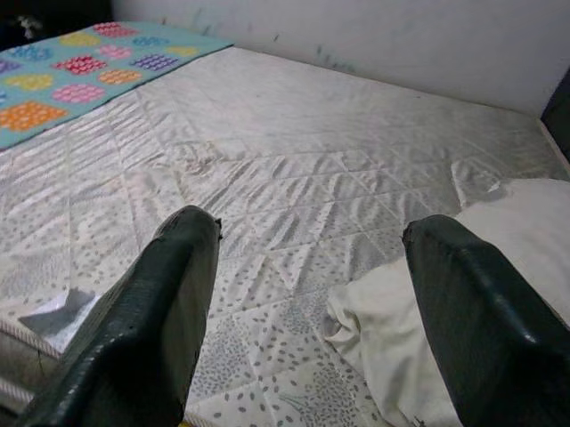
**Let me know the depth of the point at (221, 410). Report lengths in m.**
0.406 m

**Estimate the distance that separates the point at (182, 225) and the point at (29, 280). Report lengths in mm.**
551 mm

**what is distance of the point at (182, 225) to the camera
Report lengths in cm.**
8.2 cm

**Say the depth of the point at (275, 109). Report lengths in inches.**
41.5 in

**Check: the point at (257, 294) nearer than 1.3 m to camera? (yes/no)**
Yes

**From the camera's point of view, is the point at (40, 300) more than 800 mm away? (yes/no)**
No

